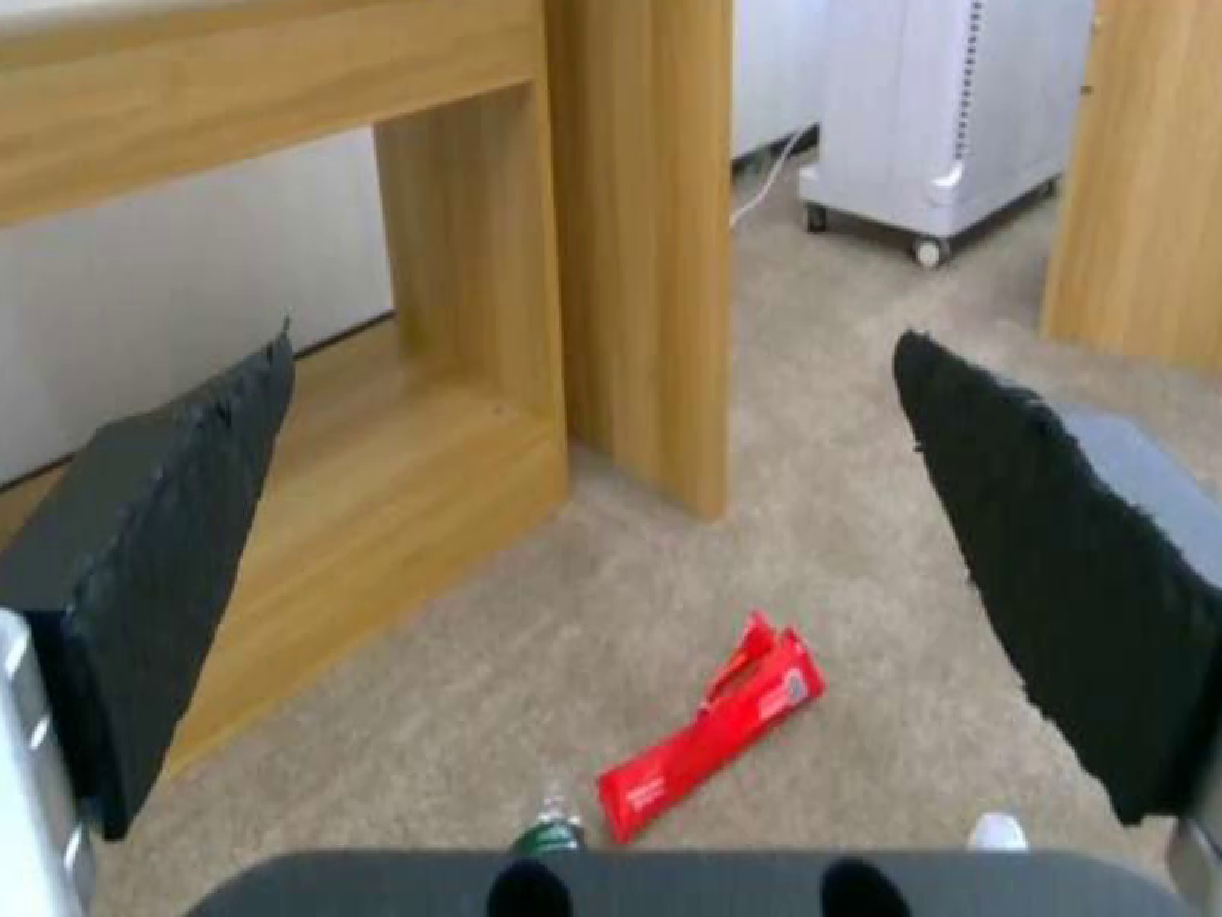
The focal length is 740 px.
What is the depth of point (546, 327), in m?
0.83
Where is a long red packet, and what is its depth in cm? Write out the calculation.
Pixel: (712, 734)
Edges: (599, 797), (803, 642)
Span in the image = sqrt((803 - 599)^2 + (797 - 642)^2) = 256 px
Physical span: about 21.4 cm
Depth = focal length * physical span / span in the image = 740 * 21.4 / 256 = 61.9 cm
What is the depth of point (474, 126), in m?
0.84
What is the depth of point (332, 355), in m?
1.07
